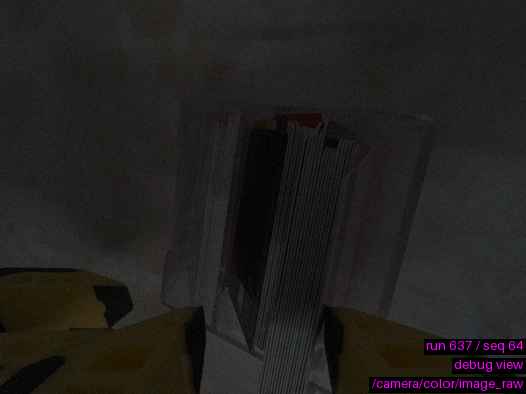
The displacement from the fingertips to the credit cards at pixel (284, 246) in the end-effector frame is 0.5 centimeters right, 2.0 centimeters up and 0.9 centimeters forward.
